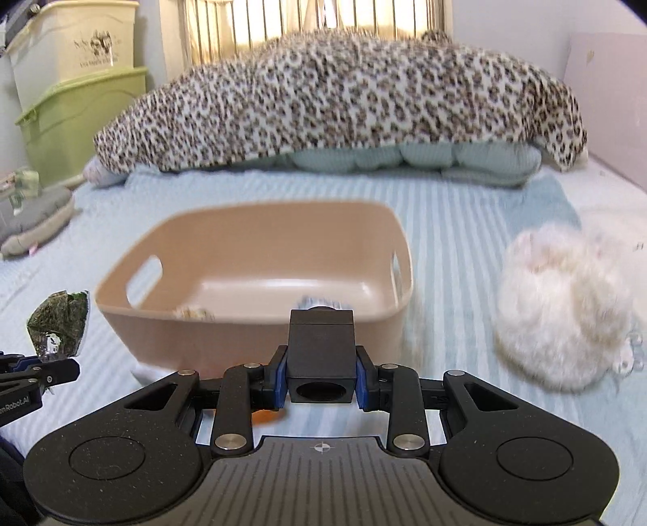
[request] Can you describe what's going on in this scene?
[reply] A black robotic gripper is in the foreground, facing a bed covered with a light blue striped sheet. A beige plastic basket sits in the middle of the bed, with a fluffy white plush to the right and a crinkly dark green packet on the left near another black gripper. Behind them are a leopard-print cover or cushion and stacked storage boxes.
[request] Seen from the camera, which is farther off, pixel 248,46 or the tub at 259,328?
[reply] pixel 248,46
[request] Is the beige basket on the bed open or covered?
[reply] The basket is open at the top, with no lid on it.
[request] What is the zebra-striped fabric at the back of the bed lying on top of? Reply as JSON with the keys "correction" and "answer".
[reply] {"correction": "The fabric has a leopard-spot print, not zebra stripes.", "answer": "It lies above some pale blue-green padded bedding."}
